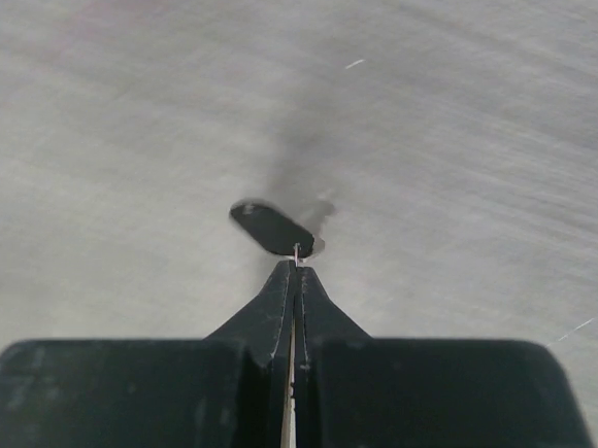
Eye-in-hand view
[request] Next, the distance between pixel (538, 25) and pixel (522, 334). Give it in centimeters. Roughly is fine. Just the number.
[reply] 16
[request] Taking depth into account, what's the distance between pixel (466, 201) and pixel (515, 385)? Give it in centimeters. Roughly is fine. Just the number.
[reply] 19
[request] checking depth order, pixel (515, 385) or pixel (466, 201) nearer the camera?
[reply] pixel (515, 385)
[request] How far back from the lens is pixel (430, 143)? Give it in centimeters. Roughly is fine. Just the number.
[reply] 20
[request] Along the viewing direction, how far away is pixel (538, 25)? Give it in centimeters. Roughly is fine. Just the number.
[reply] 19
[request] Guess how far pixel (301, 253) is from the lens. Give it in centimeters. Roughly is fine. Just the number.
[reply] 21
[request] Pixel (346, 244) closer than 40 cm to the lens? True or false?
[reply] true
[request] Using depth, how far is pixel (430, 143) from pixel (301, 253)? Give it in centimeters. Roughly is fine. Just the number.
[reply] 9
